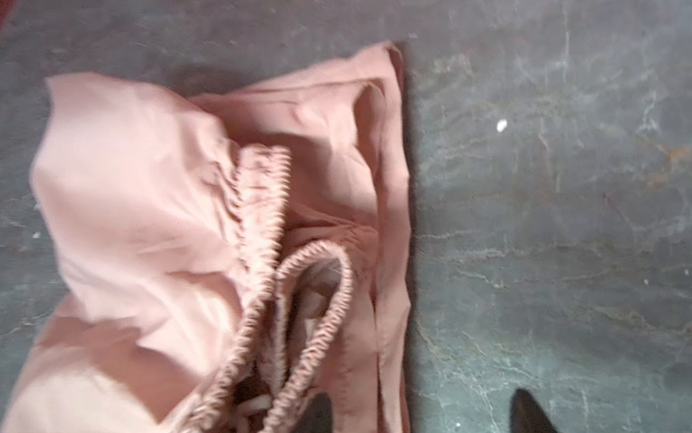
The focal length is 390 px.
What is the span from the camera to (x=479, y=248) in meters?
0.213

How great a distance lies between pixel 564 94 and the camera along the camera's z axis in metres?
0.210

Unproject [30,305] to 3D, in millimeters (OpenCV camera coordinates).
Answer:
(-261, 69, 385)

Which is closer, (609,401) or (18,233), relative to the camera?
(609,401)

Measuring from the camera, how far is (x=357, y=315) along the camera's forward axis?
219mm

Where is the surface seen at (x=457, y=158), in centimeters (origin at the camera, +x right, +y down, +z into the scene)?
(7.1, -3.4, 23.4)

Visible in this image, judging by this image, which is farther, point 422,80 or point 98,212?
point 98,212

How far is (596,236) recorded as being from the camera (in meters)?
0.184

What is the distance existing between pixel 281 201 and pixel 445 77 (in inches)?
5.40

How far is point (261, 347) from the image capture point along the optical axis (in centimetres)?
20.1

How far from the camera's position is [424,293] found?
0.732 feet

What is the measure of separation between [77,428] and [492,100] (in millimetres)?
290

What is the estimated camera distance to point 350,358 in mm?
213

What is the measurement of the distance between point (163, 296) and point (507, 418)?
0.193 meters

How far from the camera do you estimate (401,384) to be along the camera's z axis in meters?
0.207

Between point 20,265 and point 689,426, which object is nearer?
point 689,426

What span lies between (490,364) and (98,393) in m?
0.204

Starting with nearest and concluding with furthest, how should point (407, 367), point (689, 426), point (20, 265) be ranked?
1. point (689, 426)
2. point (407, 367)
3. point (20, 265)

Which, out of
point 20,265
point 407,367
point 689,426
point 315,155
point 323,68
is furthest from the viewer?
point 20,265

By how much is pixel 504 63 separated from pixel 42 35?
0.560 metres

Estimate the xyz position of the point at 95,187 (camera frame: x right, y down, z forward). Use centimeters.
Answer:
(-16.0, -1.9, 28.6)

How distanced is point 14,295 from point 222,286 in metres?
0.279

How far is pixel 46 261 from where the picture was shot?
0.392m
